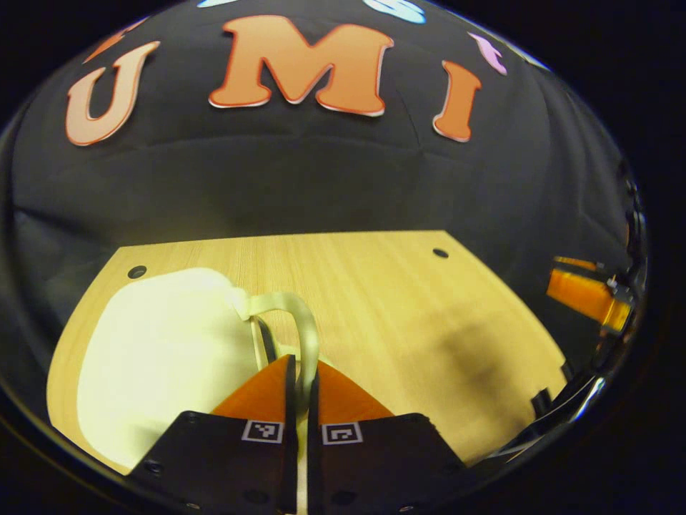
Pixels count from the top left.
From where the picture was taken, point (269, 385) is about 9.5 centimetres away.
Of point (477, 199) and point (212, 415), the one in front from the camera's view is point (212, 415).
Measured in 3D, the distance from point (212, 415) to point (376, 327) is 39.4 centimetres.
